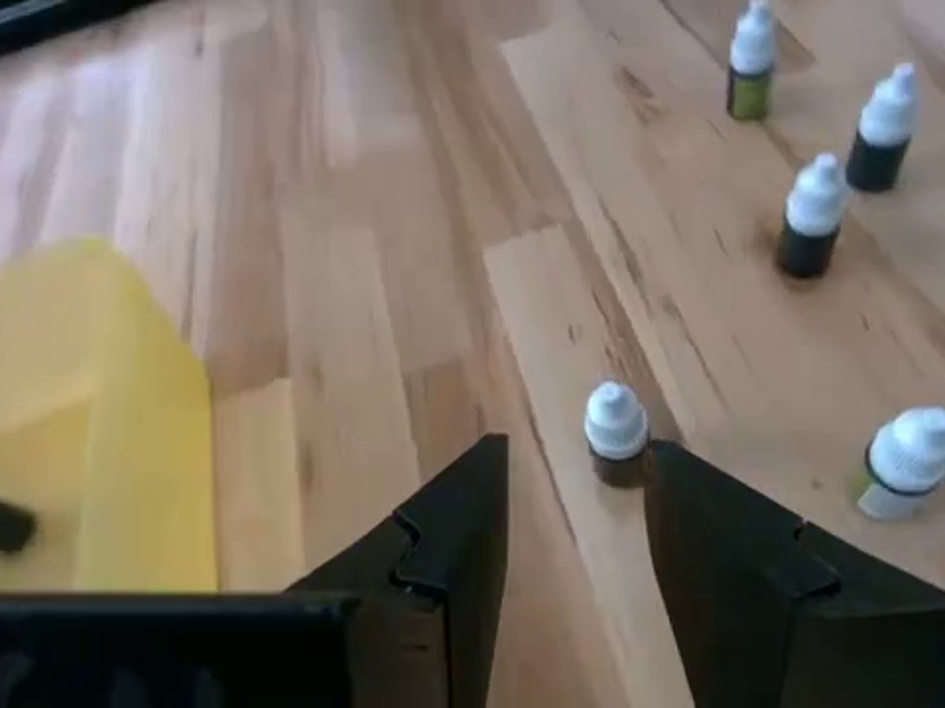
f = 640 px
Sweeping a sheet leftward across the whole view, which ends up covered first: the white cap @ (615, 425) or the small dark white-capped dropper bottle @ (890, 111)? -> The small dark white-capped dropper bottle
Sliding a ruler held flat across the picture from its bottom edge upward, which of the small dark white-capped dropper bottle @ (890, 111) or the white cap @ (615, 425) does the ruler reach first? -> The white cap
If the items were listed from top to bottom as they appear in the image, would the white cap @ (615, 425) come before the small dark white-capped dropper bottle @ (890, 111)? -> No
